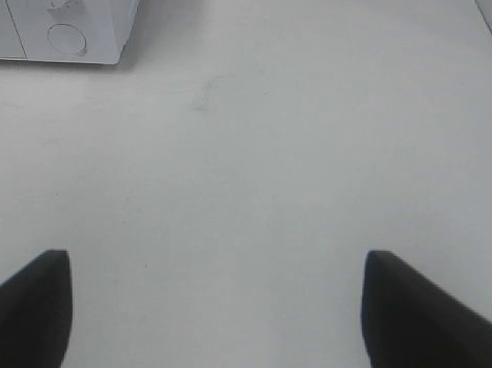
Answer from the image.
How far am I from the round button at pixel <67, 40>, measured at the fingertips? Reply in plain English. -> Distance from the claw tips to the round button at pixel <67, 40> is estimated at 43.0 centimeters.
